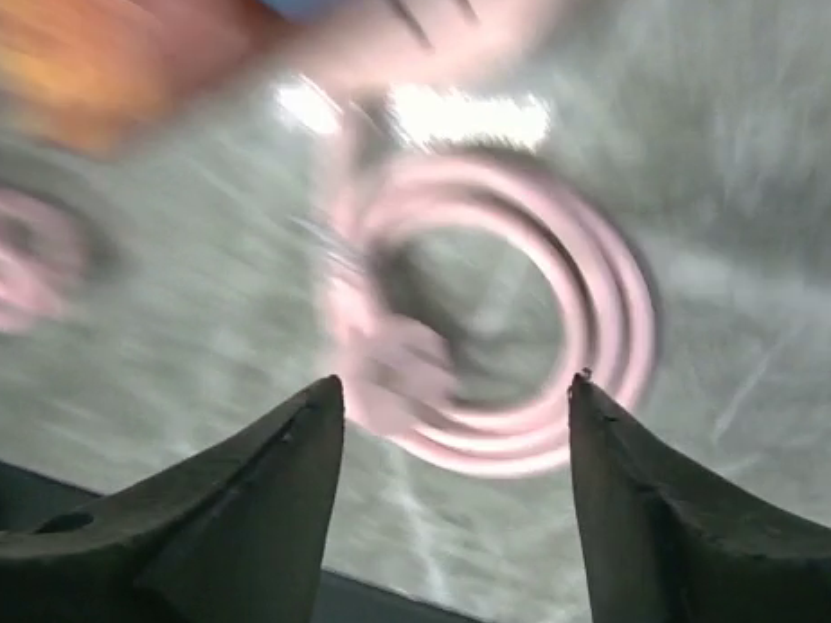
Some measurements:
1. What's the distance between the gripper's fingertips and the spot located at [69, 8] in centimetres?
9.8
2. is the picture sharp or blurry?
blurry, looks like motion blur
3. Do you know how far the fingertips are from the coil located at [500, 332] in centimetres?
7.6
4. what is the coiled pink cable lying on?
a grey, streaky surface
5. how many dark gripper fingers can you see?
two
